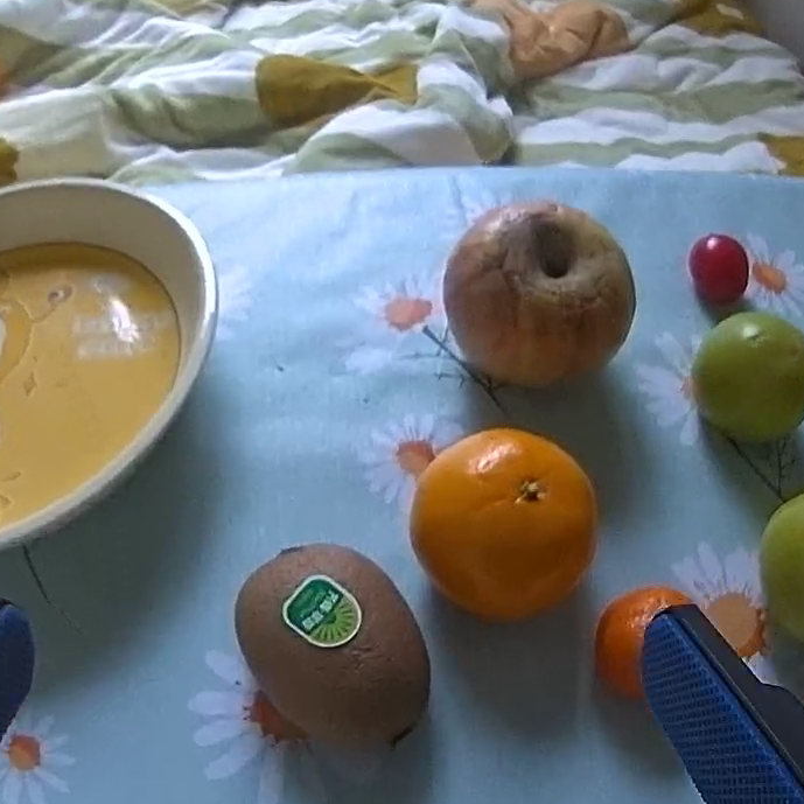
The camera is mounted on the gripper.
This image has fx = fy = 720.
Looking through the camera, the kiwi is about 18.6 cm away.
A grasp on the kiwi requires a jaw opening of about 4.8 cm.
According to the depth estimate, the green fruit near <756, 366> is 23.3 cm from the camera.
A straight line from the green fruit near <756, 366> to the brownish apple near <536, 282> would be 9.0 cm long.
